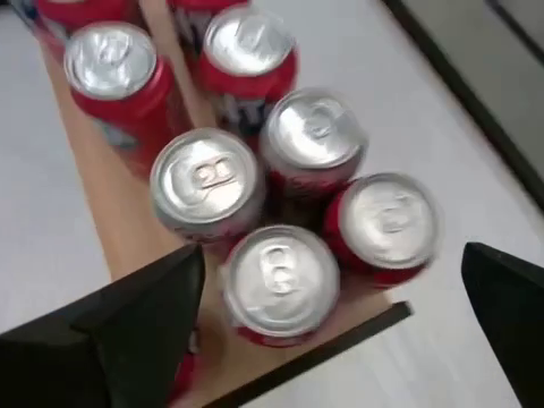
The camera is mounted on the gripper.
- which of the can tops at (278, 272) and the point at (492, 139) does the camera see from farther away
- The point at (492, 139)
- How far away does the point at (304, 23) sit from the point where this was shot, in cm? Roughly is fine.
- About 58cm
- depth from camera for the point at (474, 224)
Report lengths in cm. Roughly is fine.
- About 46cm
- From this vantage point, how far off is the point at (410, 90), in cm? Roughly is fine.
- About 53cm
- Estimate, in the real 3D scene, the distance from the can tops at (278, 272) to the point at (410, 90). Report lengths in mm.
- About 452mm
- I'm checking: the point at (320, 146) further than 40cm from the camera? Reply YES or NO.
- NO
